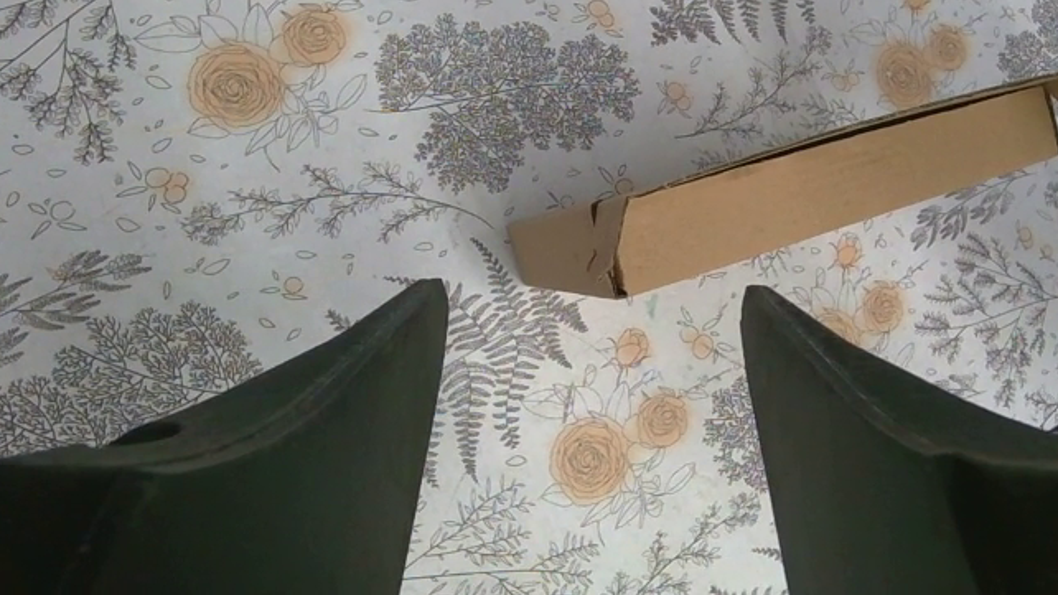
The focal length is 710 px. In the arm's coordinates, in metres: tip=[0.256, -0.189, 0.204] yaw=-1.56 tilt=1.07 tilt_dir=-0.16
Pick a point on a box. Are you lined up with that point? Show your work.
Box: at (622, 246)
Spot straight below the gripper: (473, 317)
Offset right in the picture ≈ 0.027 m
Offset up in the picture ≈ 0.019 m
Picture right, in the arm's axes = (cos(yaw), sin(yaw)) = (cos(-1.56), sin(-1.56)) = (0.011, -1.000)
Picture up, in the arm's axes = (-sin(yaw), cos(yaw)) = (1.000, 0.011)
Move = offset right × picture right + offset up × picture up = 0.027 × (0.011, -1.000) + 0.019 × (1.000, 0.011) = (0.019, -0.027) m
Goal = tip + move = (0.256, -0.189) + (0.019, -0.027) = (0.275, -0.216) m
Length of the move = √(0.019² + (-0.027)²) = 0.033 m
Lined up (within 0.02 m)? 0.033 ≥ 0.02, so no
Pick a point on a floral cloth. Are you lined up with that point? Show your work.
Floral cloth: at (315, 35)
Spot straight below the gripper: (473, 317)
Offset right in the picture ≈ -0.079 m
Offset up in the picture ≈ 0.128 m
Picture right, in the arm's axes = (cos(yaw), sin(yaw)) = (cos(-1.56), sin(-1.56)) = (0.011, -1.000)
Picture up, in the arm's axes = (-sin(yaw), cos(yaw)) = (1.000, 0.011)
Move = offset right × picture right + offset up × picture up = -0.079 × (0.011, -1.000) + 0.128 × (1.000, 0.011) = (0.127, 0.080) m
Goal = tip + move = (0.256, -0.189) + (0.127, 0.080) = (0.383, -0.109) m
Length of the move = √(0.127² + 0.080²) = 0.150 m
Lined up (within 0.02 m)? 0.150 ≥ 0.02, so no
